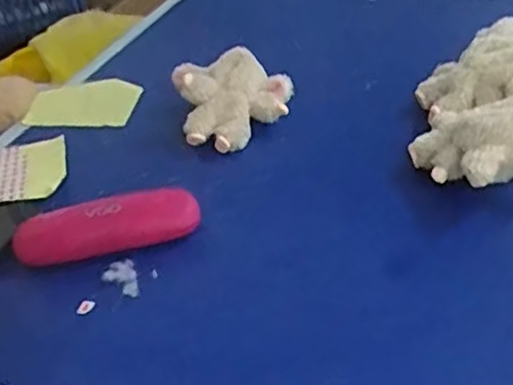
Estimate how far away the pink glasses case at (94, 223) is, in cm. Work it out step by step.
Endpoints: (11, 245), (199, 206)
Real size ≈ 16.4 cm
Size in pixels = √((199 − 11)² + (245 − 206)²) = 192 px
Focal length ≈ 650 px
Distance from the camera = focal length × real size / size in pixels = 650 × 16.4 / 192 = 55.5 cm
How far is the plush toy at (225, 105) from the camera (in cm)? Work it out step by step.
Endpoints: (182, 126), (294, 91)
Real size ≈ 12.2 cm
Size in pixels = √((294 − 182)² + (126 − 91)²) = 117 px
Distance from the camera = focal length × real size / size in pixels = 650 × 12.2 / 117 = 67.8 cm
